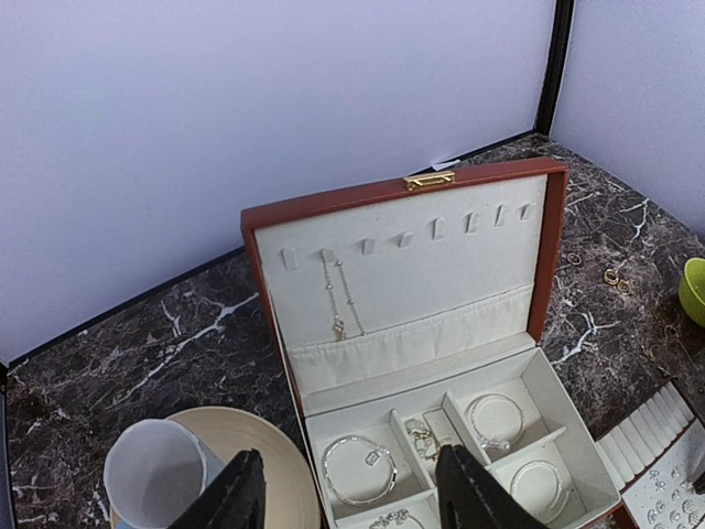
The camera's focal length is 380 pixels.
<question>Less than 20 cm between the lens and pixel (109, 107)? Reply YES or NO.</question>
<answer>NO</answer>
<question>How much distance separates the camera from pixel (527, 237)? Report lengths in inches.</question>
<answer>Depth: 11.0 in.</answer>
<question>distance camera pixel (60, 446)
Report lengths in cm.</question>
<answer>Roughly 31.5 cm from the viewpoint.</answer>
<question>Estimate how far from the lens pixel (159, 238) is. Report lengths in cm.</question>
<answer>Around 46.2 cm.</answer>
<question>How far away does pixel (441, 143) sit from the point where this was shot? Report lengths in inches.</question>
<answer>Depth: 25.8 in.</answer>
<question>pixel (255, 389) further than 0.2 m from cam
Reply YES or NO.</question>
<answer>YES</answer>
